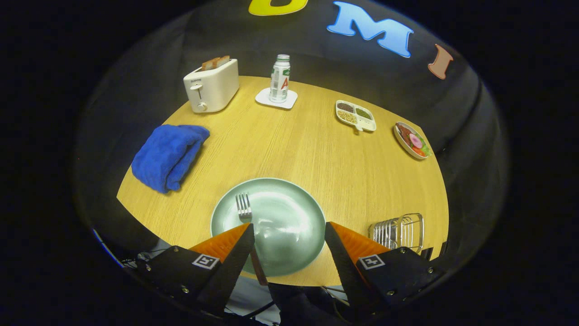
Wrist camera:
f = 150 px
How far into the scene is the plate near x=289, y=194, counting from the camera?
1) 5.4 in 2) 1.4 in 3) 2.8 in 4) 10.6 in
4
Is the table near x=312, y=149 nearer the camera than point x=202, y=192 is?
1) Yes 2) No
2
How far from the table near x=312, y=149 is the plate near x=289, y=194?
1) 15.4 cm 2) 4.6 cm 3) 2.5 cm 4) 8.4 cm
1
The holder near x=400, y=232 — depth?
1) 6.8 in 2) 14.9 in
1
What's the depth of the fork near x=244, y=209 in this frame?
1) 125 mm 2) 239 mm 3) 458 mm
2
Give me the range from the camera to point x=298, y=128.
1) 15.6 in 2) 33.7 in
1
